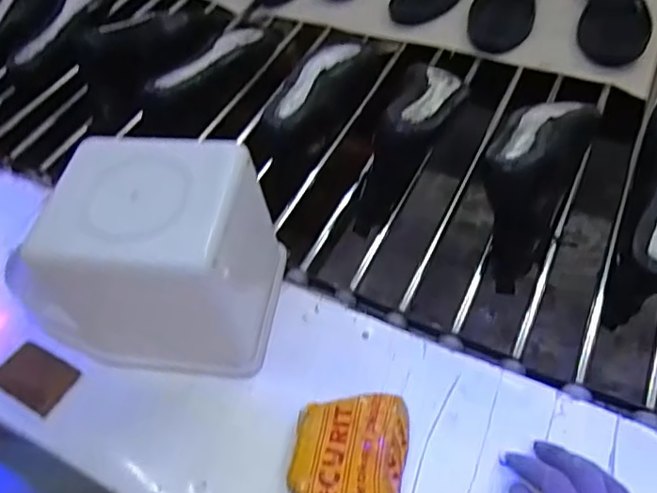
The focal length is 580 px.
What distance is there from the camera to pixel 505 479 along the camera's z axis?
0.437m

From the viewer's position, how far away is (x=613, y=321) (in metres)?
0.640

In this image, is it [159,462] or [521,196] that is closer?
[159,462]

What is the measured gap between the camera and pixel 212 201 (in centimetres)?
43.4

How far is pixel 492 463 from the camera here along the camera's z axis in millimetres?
448

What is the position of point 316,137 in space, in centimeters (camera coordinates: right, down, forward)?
(-1.5, -13.6, 72.3)

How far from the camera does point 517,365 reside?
1.724 feet

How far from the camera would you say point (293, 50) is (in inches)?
34.36

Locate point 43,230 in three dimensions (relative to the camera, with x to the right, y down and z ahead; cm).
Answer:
(-20.9, -1.2, 42.6)

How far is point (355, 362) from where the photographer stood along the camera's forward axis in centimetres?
50.8

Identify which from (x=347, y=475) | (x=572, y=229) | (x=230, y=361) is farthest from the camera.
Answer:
(x=572, y=229)

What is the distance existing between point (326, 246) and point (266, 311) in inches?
5.14

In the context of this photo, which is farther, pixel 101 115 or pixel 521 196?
pixel 101 115

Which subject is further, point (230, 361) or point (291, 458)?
point (230, 361)

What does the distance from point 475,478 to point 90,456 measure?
31.4cm

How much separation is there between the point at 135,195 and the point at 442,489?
32.4cm

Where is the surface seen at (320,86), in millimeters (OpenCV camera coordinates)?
(-10, -198, 713)

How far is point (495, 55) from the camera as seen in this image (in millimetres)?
811

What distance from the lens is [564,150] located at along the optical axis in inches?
23.29

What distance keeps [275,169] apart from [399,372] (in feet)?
1.062

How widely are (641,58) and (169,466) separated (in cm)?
76.7

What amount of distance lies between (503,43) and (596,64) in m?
0.127

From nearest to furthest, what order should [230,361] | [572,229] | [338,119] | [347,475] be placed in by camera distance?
[347,475]
[230,361]
[338,119]
[572,229]
